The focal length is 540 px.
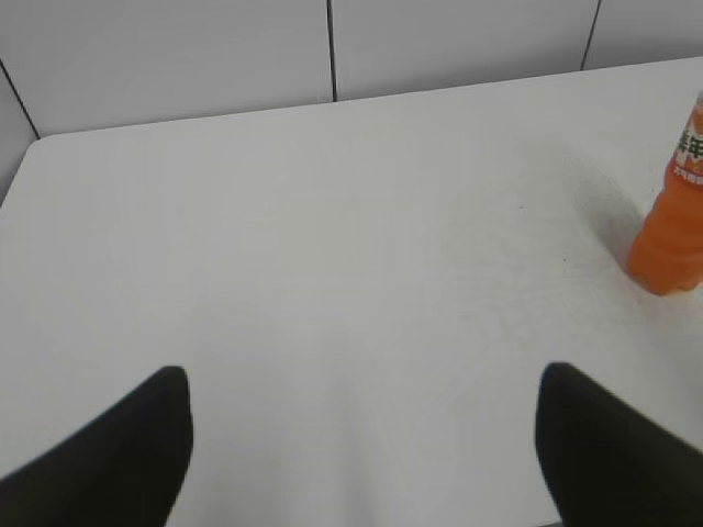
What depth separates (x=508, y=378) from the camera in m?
0.41

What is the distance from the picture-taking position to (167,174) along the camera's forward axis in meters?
0.61

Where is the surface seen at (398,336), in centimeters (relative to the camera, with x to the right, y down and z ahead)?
(3.8, 7.5, 44.4)

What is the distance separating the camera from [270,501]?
353 mm

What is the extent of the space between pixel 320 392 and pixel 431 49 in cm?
48.8

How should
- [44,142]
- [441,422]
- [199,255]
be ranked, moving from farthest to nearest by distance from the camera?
[44,142]
[199,255]
[441,422]

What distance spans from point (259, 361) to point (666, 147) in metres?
0.51

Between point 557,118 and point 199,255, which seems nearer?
point 199,255

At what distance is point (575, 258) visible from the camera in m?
0.50

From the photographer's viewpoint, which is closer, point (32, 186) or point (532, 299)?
point (532, 299)

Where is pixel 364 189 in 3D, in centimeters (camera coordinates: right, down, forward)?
(1.4, -6.1, 58.4)

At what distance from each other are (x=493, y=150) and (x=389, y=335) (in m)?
0.29

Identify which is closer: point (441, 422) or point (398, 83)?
point (441, 422)

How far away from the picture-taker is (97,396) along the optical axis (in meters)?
0.41

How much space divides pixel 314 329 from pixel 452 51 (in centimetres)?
44.9

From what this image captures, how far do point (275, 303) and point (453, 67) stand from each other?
1.436ft

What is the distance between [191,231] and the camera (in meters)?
0.54

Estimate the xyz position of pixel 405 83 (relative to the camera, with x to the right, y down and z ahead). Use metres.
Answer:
(0.073, -0.218, 0.731)

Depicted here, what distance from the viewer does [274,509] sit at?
1.146 ft

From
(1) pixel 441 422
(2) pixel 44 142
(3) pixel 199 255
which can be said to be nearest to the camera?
(1) pixel 441 422

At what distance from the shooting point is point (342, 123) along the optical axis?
680 mm

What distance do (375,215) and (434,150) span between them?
0.440ft

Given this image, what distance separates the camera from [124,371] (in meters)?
0.43
